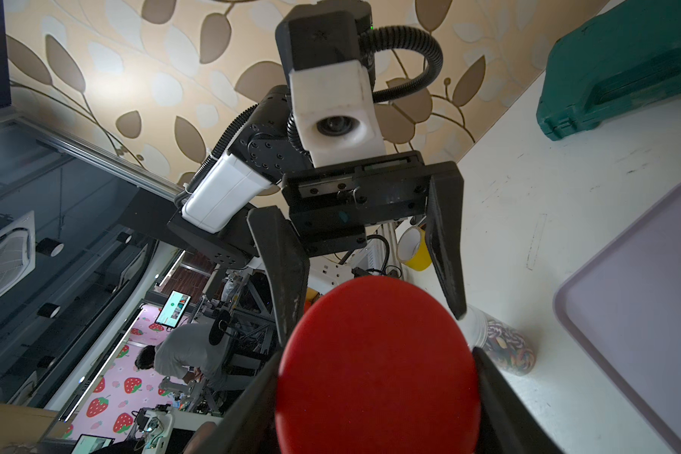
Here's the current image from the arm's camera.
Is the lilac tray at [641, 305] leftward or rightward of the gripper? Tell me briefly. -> The lilac tray? right.
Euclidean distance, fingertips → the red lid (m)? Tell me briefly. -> 0.007 m in a straight line.
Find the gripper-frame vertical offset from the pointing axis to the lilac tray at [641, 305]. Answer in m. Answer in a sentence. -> Move the gripper 0.107 m down.
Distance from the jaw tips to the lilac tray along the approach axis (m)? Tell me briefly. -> About 0.144 m along the axis.
